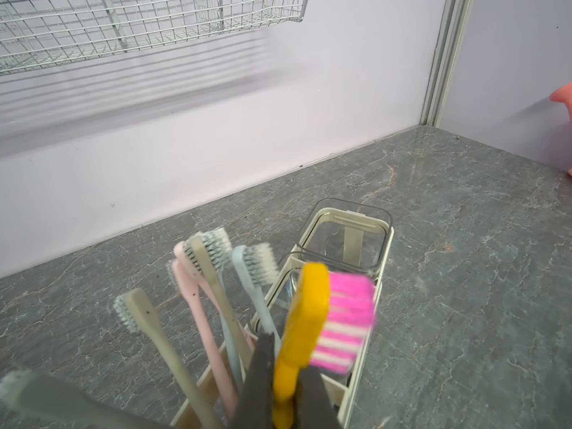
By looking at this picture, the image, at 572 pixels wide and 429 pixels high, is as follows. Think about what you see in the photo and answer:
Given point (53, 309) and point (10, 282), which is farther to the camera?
point (10, 282)

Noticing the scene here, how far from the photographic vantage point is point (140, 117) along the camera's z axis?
15.64 inches

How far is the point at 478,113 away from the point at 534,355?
0.534 m

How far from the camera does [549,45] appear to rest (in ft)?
1.481

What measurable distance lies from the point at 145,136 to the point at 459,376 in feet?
1.706

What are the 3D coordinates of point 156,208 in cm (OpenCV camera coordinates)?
(-26.3, -1.2, 47.9)

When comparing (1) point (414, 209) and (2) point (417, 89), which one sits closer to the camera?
(1) point (414, 209)

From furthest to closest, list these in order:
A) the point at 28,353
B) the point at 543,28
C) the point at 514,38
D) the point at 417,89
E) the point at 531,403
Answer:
the point at 417,89 > the point at 514,38 > the point at 543,28 > the point at 28,353 > the point at 531,403

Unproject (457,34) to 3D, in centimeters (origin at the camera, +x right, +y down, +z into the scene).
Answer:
(38.9, -38.5, 56.1)

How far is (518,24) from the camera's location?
0.478 m

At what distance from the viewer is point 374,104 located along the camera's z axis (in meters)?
0.596

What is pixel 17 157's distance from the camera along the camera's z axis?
35.0 centimetres

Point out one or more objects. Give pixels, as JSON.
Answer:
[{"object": "toothbrush", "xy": [304, 307]}]

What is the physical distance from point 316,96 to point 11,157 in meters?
0.536

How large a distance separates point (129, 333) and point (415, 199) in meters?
0.464

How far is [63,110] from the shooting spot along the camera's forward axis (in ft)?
1.144

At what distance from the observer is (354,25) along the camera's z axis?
48.2 cm

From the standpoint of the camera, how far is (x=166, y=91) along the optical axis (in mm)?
397
